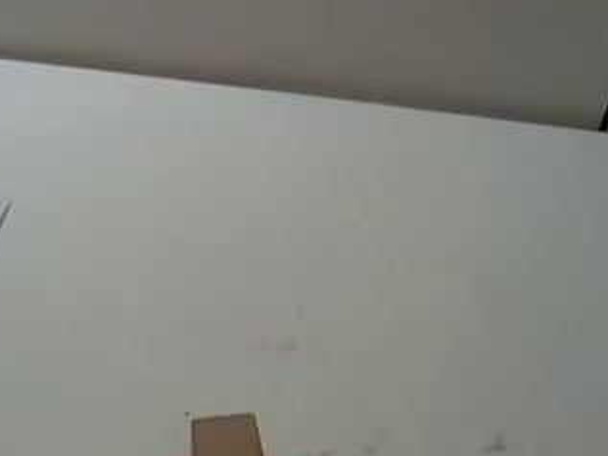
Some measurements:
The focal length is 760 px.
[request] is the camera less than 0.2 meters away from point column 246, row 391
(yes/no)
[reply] No
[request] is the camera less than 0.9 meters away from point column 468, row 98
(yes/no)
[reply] Yes
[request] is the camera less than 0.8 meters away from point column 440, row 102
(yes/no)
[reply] Yes
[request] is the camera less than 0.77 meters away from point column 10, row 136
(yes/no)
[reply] Yes
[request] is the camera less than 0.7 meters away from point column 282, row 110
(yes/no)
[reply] Yes
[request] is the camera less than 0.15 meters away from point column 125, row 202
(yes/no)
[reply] No
